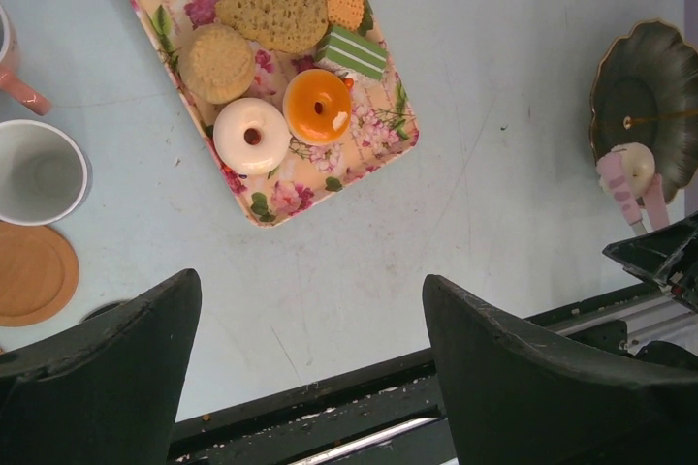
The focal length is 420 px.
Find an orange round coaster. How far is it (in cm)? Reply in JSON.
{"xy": [14, 262], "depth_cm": 33.8}
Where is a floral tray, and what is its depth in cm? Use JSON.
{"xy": [319, 170], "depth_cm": 42.9}
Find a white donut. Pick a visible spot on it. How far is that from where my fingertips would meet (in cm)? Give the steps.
Where the fingertips would meet: at (308, 283), depth ≈ 14.9 cm
White donut: at (250, 115), depth ≈ 36.8 cm
Ahead = object depth − fingertip depth = 36.8 − 14.9 = 21.9 cm
Right of the fingertips ≈ -5.5 cm
Down from the fingertips ≈ -12.2 cm
Total distance = √(ahead² + right² + down²) = √(21.9² + (-5.5)² + (-12.2)²) = 25.7 cm
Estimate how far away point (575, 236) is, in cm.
57.6
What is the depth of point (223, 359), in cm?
41.3
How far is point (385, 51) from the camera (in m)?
0.41
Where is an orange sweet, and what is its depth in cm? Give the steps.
Location: (316, 97)
Opposite edges: (317, 69), (317, 144)
Apparent size = 144 − 69 = 75 px
Physical size ≈ 6.9 cm
Depth = focal length × physical size ÷ apparent size = 420 × 6.9 ÷ 75 = 38.6 cm
